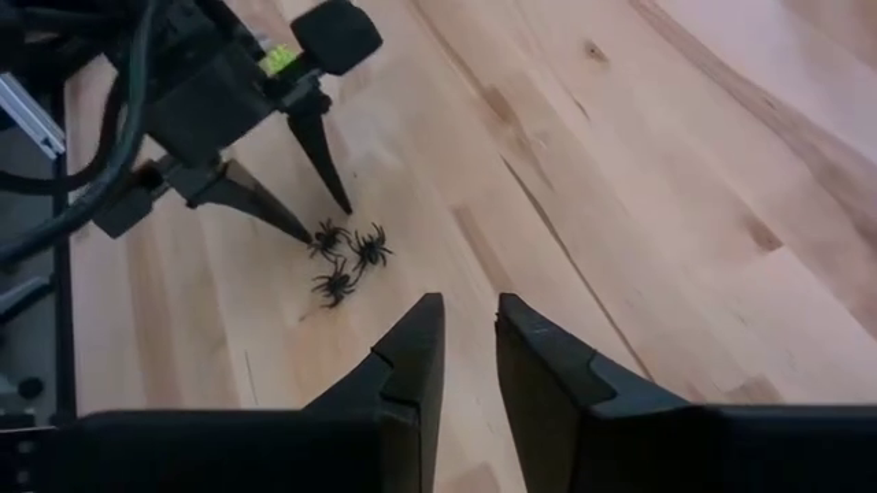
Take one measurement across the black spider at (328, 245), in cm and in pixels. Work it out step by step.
Actual span ≈ 2.2 cm
Edge pixels: (323, 256), (337, 227)
Apparent span = √((337 − 323)² + (256 − 227)²) = 32 px
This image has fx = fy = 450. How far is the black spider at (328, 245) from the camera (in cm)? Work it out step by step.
Depth = focal length × actual span / apparent span = 450 × 2.2 / 32 = 30.9 cm
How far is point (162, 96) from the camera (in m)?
0.19
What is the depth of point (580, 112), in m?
0.27
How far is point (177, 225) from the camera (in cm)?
35.9
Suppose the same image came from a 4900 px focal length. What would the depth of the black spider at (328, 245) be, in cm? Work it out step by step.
Depth = focal length × actual span / apparent span = 4900 × 2.2 / 32 = 336.9 cm
